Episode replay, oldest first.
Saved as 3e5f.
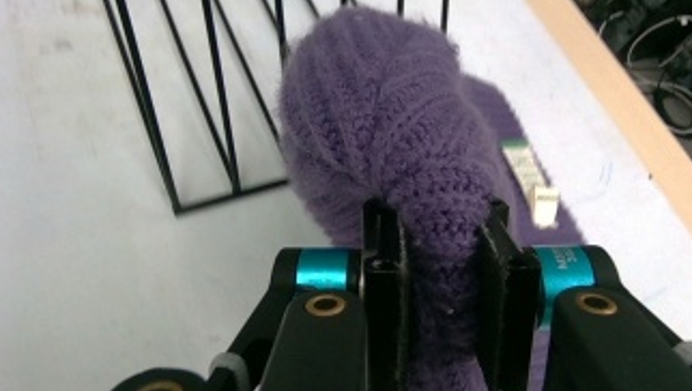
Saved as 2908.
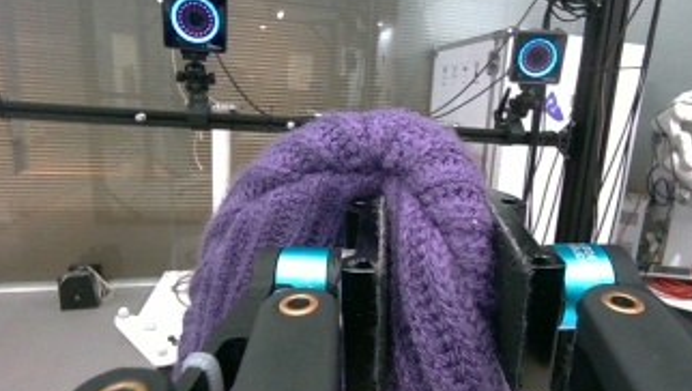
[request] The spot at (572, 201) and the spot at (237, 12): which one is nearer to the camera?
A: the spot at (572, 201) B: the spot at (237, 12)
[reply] A: the spot at (572, 201)
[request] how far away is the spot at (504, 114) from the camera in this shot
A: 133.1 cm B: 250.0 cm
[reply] A: 133.1 cm
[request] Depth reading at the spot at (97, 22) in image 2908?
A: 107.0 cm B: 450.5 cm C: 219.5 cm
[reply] C: 219.5 cm
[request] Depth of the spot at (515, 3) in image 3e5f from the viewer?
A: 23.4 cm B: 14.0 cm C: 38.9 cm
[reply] C: 38.9 cm
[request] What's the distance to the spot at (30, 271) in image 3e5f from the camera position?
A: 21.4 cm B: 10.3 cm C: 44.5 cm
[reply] A: 21.4 cm
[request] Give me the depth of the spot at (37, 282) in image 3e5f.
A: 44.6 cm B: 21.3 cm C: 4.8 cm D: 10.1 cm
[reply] B: 21.3 cm
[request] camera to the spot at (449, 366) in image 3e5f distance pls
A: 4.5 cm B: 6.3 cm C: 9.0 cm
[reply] C: 9.0 cm
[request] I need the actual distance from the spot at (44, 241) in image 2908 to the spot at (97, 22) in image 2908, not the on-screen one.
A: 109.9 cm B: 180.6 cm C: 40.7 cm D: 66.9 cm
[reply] A: 109.9 cm
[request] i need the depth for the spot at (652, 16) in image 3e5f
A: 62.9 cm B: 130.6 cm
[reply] B: 130.6 cm
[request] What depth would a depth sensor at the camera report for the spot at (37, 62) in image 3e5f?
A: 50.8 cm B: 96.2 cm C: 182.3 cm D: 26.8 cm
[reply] D: 26.8 cm
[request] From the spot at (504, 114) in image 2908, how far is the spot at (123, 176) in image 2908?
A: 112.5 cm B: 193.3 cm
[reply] B: 193.3 cm
